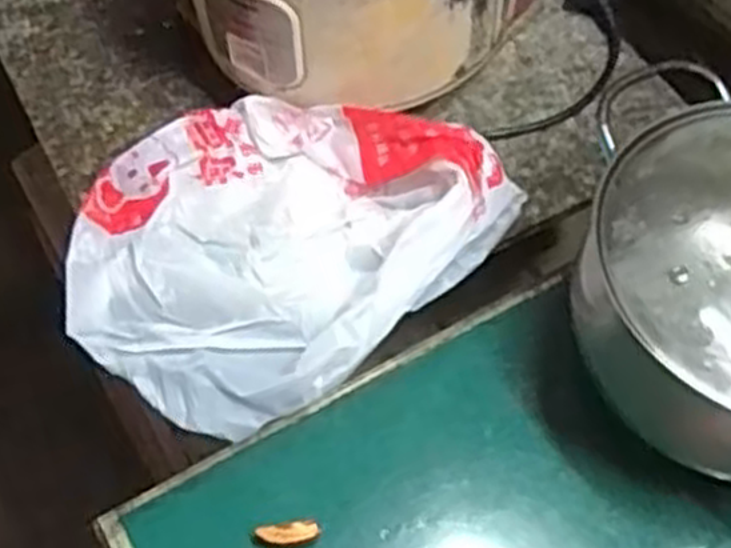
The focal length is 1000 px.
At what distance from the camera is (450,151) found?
0.709m

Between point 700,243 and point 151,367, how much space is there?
0.363 meters

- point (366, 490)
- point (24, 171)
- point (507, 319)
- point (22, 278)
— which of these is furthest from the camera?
point (22, 278)

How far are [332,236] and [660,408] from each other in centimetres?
25.9

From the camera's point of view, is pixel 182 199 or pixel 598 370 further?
pixel 182 199

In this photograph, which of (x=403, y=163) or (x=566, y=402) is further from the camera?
(x=403, y=163)

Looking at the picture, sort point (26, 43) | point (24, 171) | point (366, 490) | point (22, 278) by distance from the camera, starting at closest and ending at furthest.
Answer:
point (366, 490), point (26, 43), point (24, 171), point (22, 278)

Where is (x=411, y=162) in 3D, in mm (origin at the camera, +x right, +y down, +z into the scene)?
(34, -82, 733)

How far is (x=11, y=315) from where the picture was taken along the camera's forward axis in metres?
1.682

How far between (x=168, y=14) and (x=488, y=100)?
0.982 ft

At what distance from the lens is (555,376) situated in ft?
2.214

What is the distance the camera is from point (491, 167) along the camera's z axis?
722 mm

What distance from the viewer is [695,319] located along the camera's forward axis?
0.545 m

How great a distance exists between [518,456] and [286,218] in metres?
0.233

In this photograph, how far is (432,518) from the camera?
0.615m

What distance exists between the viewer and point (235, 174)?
772mm

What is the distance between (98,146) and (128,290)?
0.531 feet

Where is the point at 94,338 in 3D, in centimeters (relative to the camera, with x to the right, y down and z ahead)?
(-18.9, 4.5, 69.6)

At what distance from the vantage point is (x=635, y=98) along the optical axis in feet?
2.713

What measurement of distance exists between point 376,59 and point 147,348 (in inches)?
10.51

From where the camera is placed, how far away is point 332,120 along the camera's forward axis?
2.528 feet

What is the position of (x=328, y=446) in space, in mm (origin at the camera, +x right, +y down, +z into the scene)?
(-23, 110, 640)
